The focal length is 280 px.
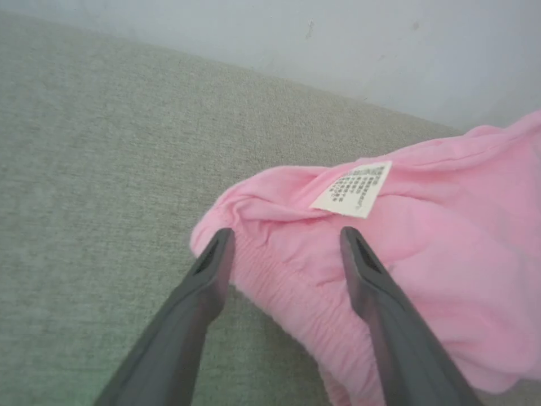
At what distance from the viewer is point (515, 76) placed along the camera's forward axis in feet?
1.216

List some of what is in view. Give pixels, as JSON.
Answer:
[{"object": "gathered waistband", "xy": [300, 304]}, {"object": "label", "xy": [353, 189]}]

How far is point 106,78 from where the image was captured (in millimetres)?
184

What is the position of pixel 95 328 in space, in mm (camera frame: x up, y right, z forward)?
(-44, -61, 102)

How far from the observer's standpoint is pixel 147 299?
0.365ft

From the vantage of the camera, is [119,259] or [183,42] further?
[183,42]

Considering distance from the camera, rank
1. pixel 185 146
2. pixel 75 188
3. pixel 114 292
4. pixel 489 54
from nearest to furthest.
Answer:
pixel 114 292 < pixel 75 188 < pixel 185 146 < pixel 489 54

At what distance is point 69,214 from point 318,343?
113 millimetres

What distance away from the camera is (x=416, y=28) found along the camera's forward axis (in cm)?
32.1

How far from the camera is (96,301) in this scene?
4.21 inches

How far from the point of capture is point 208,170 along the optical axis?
0.156 meters

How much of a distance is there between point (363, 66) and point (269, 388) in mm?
393

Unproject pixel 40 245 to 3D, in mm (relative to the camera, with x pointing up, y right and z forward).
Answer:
(-16, -88, 114)

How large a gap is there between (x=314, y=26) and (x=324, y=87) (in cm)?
8.9

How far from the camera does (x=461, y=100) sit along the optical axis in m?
0.411

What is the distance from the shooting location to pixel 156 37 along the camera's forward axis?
13.57 inches

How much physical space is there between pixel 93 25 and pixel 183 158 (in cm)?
30.4

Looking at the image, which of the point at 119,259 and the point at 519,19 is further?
the point at 519,19
